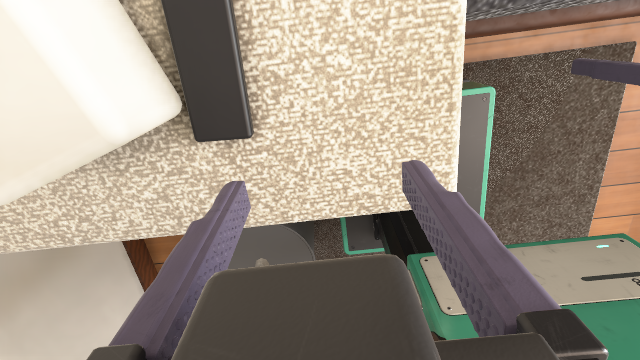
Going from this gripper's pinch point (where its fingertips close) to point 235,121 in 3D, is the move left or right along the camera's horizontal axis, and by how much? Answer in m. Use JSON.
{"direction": "left", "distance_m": 0.072}

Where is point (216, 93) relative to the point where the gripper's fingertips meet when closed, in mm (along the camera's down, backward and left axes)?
(-72, -87, 85)

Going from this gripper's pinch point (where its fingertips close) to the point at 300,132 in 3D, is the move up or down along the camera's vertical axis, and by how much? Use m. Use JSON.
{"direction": "up", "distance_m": 0.045}

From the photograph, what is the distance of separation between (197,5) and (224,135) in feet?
0.317

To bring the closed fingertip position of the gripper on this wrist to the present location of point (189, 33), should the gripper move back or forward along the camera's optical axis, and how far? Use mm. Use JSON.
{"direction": "forward", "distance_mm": 69}

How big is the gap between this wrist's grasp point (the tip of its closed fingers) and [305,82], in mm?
129

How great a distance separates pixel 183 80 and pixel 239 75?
0.044m

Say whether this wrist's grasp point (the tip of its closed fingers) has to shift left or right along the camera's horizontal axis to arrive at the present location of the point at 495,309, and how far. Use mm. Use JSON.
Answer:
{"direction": "right", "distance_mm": 40}

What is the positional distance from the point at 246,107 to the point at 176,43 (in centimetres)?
6.8

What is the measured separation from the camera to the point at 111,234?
0.326 metres

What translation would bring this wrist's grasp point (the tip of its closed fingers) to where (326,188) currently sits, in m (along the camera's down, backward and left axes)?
(0.005, -0.136, -0.004)

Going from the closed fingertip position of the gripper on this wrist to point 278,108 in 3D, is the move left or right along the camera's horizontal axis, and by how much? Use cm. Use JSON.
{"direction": "left", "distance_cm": 3.8}

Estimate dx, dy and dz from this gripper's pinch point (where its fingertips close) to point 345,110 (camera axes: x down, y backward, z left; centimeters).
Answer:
(-6.2, -10.6, -2.0)

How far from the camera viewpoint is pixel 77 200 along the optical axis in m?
0.310

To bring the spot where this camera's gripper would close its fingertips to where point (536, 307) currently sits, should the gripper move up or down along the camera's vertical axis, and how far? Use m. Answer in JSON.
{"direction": "down", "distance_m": 0.027}

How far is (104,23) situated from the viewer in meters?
0.206

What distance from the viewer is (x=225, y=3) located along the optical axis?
0.230 meters

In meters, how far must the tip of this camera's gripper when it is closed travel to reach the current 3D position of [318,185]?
0.135

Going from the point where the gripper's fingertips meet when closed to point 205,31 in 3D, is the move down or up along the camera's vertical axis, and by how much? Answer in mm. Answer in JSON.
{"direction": "up", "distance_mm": 113}

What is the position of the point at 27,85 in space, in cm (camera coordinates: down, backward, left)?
(-5.0, -17.0, 15.5)
